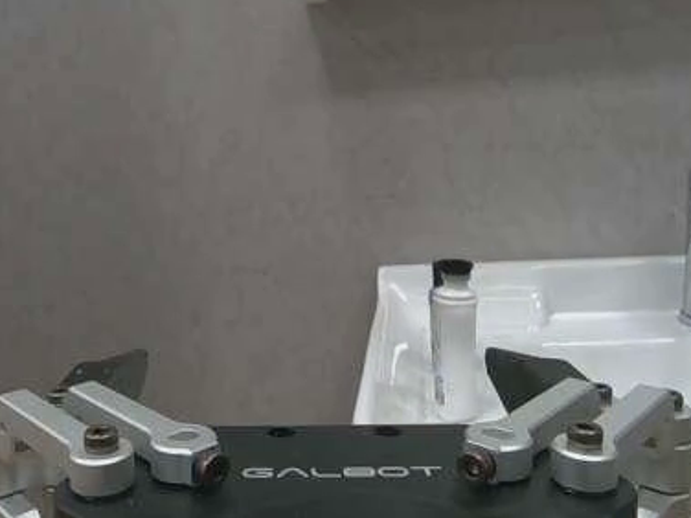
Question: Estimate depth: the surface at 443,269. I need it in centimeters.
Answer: 69.1

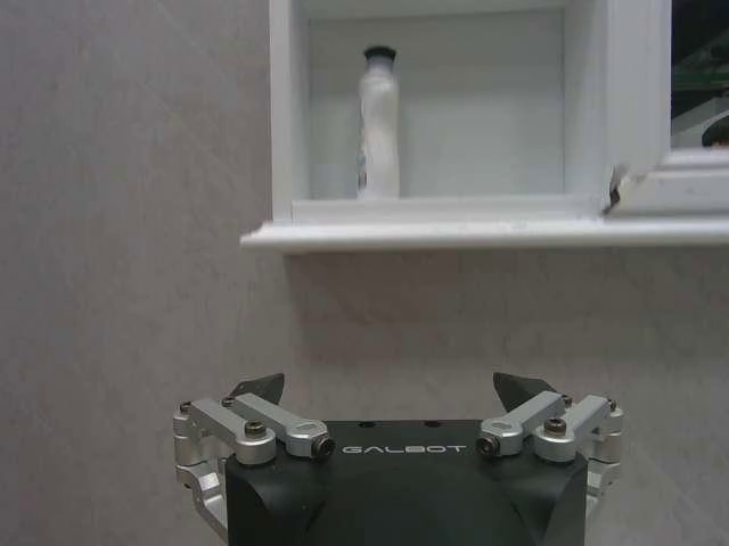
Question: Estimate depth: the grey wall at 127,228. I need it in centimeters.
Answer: 51.5

